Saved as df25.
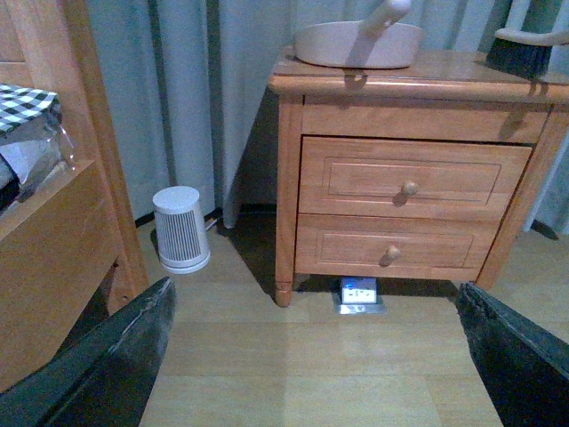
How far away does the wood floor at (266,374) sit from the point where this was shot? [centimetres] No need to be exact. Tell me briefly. 66 cm from the camera.
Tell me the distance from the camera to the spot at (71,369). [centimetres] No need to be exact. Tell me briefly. Close to 7 cm.
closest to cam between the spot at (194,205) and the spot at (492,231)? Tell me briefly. The spot at (492,231) sits closer.
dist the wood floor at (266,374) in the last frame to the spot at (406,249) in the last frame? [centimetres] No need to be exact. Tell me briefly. Just about 36 cm.
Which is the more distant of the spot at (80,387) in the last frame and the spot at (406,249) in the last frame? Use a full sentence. It would be the spot at (406,249) in the last frame.
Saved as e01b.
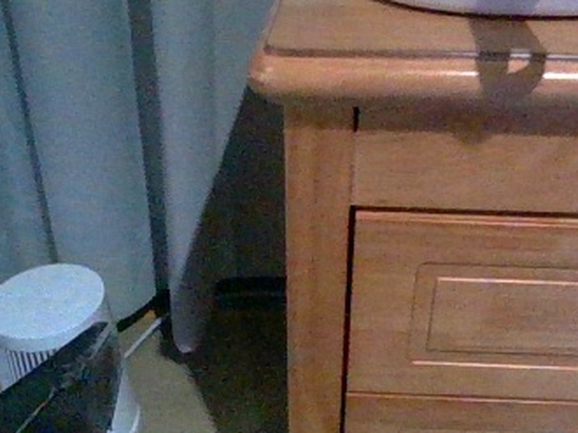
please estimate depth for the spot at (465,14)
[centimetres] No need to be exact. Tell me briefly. Around 38 cm.
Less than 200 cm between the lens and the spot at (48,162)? yep
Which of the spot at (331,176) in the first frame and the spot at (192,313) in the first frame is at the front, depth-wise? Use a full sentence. The closer one is the spot at (331,176) in the first frame.
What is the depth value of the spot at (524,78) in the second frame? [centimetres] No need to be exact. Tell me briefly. Roughly 32 cm from the viewpoint.
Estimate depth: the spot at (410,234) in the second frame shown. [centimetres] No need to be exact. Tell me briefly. Somewhere near 39 cm.
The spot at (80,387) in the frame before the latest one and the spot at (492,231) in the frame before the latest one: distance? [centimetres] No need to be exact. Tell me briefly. Around 74 cm, point to point.
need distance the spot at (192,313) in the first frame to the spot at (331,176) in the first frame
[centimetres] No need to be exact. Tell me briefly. Around 43 cm, point to point.
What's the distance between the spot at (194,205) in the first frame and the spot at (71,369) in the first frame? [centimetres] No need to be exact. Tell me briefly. My estimate is 79 cm.
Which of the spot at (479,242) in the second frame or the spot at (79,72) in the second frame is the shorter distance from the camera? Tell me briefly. It's the spot at (479,242) in the second frame.
